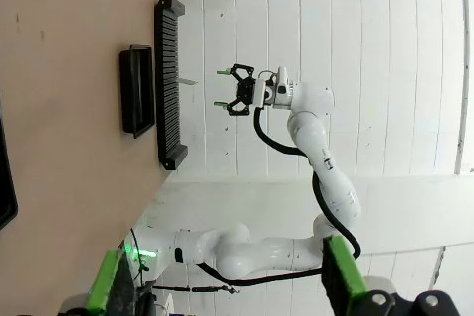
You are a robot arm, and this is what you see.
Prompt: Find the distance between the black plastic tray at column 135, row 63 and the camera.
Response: 0.737 meters.

